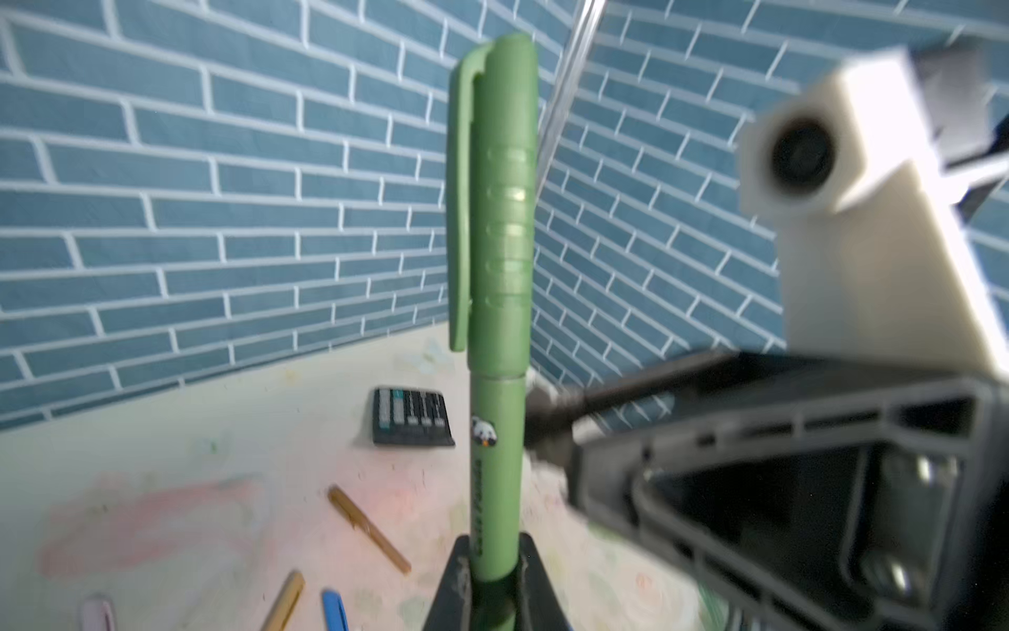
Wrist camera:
- With view-space z negative in front of the camera, would the black calculator or the green pen at pixel [495, 382] have a z of smaller magnitude? Answer the green pen at pixel [495, 382] or the black calculator.
- The green pen.
- If you set aside whichever of the green pen at pixel [495, 382] and the black calculator is farther from the camera, is the green pen at pixel [495, 382] what remains?
- Yes.
